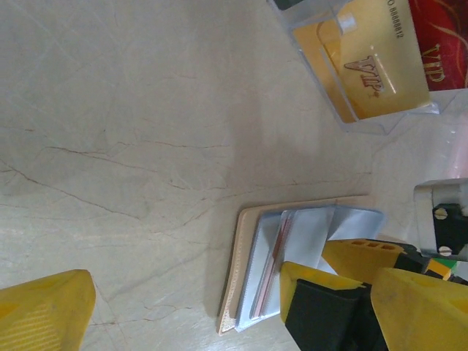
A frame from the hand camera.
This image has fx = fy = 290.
Prompt: After a horizontal mirror of the image, is the red card @ (439, 44) found to the left or right of the gold card @ (365, 66)?
Response: left

Prompt: Which side edge, left or right, could the red card @ (439, 44) reach with the shorter sideways trip?
Response: right

Prompt: Taking max over x of the image's centre point and the gold card @ (365, 66), which would be picked, the centre or the object?
Response: the object

